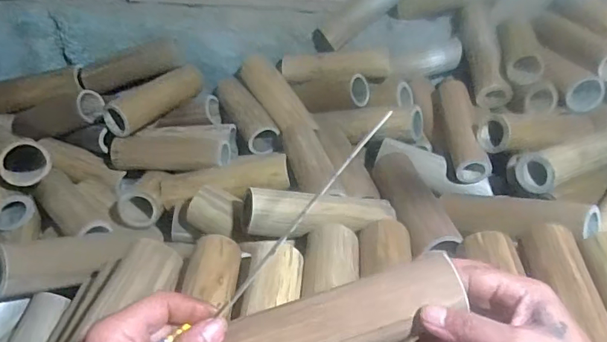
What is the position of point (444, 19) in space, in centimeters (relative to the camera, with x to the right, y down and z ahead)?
(25.0, -26.9, 85.2)

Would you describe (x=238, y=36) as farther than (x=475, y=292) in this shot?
Yes

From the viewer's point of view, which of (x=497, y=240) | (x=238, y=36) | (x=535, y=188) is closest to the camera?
(x=497, y=240)

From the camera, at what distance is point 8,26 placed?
0.79 m

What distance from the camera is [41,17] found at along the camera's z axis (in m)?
0.80

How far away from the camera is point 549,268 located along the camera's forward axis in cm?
42.9

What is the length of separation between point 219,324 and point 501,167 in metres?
0.48

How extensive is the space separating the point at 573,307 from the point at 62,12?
2.753ft

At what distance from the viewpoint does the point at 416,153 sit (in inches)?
27.55

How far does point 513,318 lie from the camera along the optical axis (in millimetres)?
311

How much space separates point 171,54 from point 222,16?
0.11 meters

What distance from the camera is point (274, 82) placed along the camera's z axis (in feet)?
2.56

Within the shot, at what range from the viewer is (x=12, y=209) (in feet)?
2.02

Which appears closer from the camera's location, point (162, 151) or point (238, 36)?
point (162, 151)

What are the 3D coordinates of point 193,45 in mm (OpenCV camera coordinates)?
(-185, -212, 808)

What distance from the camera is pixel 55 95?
0.79 meters

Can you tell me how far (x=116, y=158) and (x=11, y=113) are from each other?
0.711ft

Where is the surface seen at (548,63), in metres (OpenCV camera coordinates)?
(0.353, -0.154, 0.691)

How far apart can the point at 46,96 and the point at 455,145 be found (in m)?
0.65

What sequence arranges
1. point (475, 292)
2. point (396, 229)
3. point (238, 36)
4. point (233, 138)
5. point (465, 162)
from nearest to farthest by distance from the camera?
point (475, 292) < point (396, 229) < point (465, 162) < point (233, 138) < point (238, 36)

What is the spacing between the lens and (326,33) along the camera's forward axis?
80.8 cm

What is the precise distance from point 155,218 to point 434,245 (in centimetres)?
36.7
